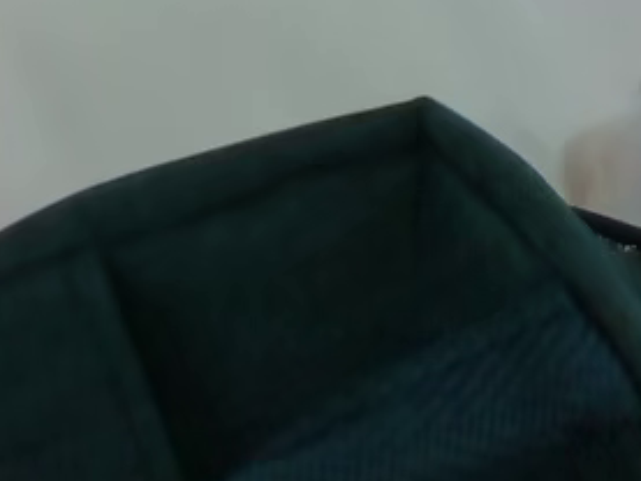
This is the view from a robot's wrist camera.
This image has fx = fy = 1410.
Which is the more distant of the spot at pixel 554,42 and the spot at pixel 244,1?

spot at pixel 554,42

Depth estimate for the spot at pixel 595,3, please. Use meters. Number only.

0.768

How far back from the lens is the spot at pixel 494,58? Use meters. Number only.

0.669

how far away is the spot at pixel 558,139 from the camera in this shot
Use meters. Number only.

0.669

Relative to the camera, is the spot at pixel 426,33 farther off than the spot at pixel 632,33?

No

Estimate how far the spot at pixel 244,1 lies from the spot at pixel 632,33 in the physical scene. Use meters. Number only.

0.301

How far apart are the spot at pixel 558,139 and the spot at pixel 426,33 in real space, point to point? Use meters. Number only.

0.085

